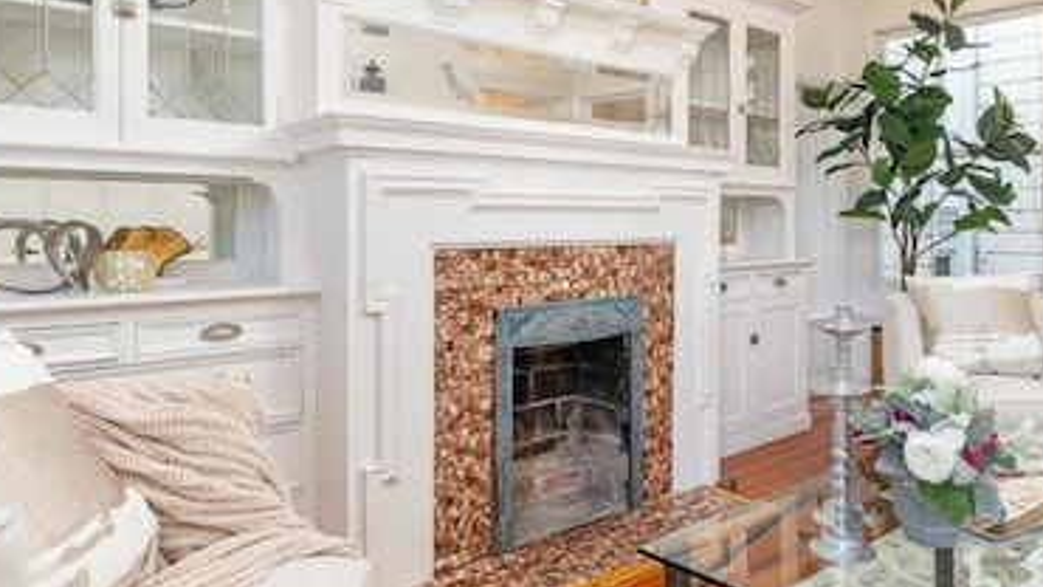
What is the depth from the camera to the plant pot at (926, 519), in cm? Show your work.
Opposite edges: (891, 485), (954, 546)
Physical size across the line of sight ≈ 16.6 cm
Size in the image = √((954 − 891)² + (546 − 485)²) = 88 px
Focal length ≈ 810 px
Depth = focal length × physical size ÷ size in the image = 810 × 16.6 ÷ 88 = 152.8 cm
